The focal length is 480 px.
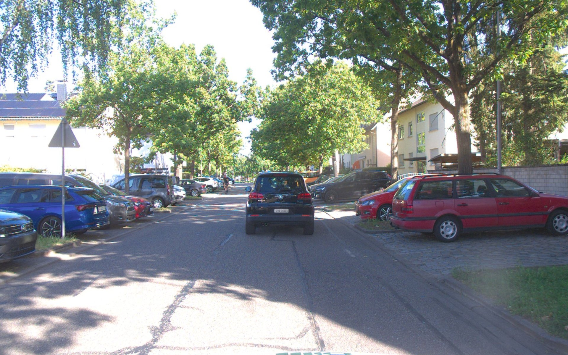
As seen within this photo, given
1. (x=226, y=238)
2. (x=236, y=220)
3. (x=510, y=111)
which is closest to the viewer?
(x=226, y=238)

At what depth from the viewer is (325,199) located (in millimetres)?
27351

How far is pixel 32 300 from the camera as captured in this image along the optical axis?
6985 millimetres

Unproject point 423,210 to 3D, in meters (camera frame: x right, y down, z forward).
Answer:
(3.07, 0.77, 10.89)

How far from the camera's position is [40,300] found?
6.96m

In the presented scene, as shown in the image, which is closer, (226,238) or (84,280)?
(84,280)

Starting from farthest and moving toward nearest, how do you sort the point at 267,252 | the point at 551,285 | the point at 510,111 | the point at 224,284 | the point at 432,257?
the point at 510,111, the point at 267,252, the point at 432,257, the point at 224,284, the point at 551,285

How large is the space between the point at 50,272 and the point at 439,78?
451 inches

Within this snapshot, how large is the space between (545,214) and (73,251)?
1120 cm

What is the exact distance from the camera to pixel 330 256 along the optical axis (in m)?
9.69

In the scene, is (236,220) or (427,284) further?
(236,220)

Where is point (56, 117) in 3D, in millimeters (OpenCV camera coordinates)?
(-19514, -4608, 40051)

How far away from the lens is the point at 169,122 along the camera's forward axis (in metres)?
23.7

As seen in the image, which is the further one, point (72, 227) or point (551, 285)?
point (72, 227)

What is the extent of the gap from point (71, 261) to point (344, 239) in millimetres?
6583

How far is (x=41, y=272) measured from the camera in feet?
30.8

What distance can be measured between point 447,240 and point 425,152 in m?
32.5

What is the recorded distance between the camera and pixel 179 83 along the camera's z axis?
24504 mm

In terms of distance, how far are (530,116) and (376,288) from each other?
12.7 m

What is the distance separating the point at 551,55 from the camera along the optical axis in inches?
692

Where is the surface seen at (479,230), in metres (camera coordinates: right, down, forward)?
(4.36, 1.23, 10.93)

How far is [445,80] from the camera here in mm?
14330

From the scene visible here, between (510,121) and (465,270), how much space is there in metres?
17.7
